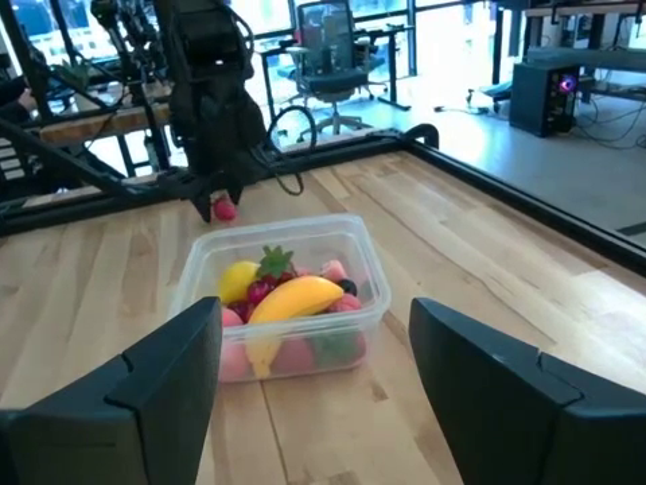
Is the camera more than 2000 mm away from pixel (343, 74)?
Yes
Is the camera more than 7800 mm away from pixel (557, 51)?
No
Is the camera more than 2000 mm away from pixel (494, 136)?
Yes
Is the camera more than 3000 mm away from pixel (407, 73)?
Yes
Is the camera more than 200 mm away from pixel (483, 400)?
No
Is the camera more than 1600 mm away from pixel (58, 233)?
No
